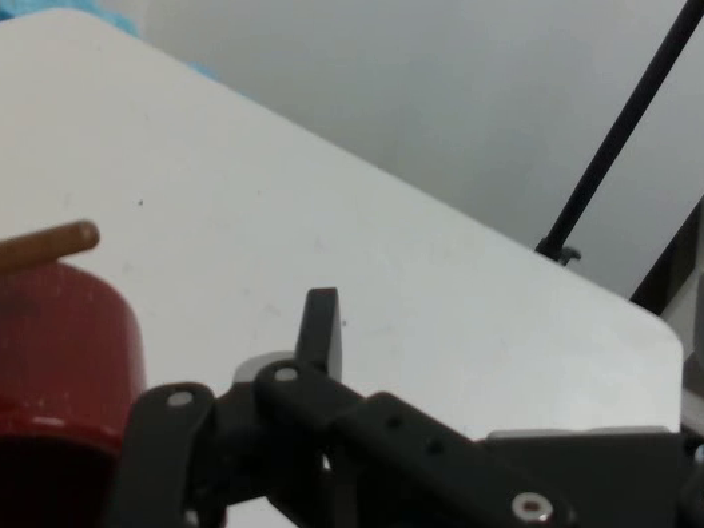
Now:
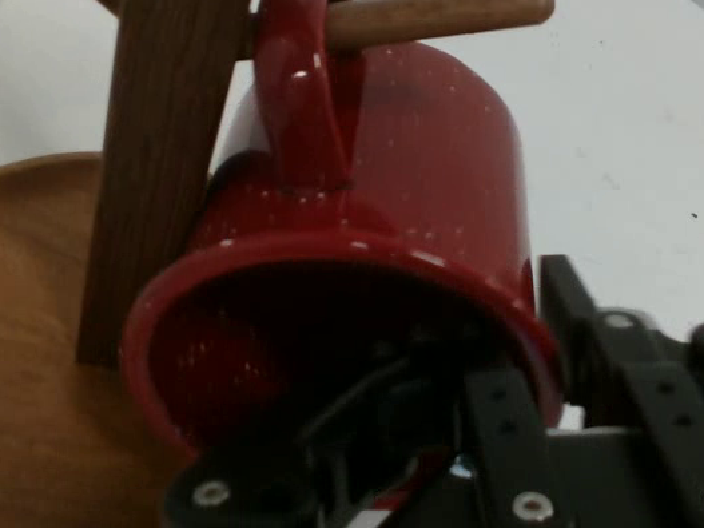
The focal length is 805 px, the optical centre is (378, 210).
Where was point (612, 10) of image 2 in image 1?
[266, 160]
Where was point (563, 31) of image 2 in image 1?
[223, 185]
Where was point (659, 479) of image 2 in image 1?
on the gripper
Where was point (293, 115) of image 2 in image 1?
out of view
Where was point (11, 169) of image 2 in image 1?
out of view
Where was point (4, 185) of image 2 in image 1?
out of view
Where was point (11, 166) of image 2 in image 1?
out of view
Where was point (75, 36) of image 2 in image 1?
out of view
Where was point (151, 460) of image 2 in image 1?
out of view
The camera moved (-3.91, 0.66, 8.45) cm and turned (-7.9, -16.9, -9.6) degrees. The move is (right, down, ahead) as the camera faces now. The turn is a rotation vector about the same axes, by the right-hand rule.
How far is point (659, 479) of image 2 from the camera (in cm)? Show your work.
In image 1: it moves with the camera, so can't triangulate
Depth ~ 10.2 cm
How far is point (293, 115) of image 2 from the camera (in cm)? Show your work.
In image 1: out of view, so can't triangulate
Depth ~ 14.9 cm
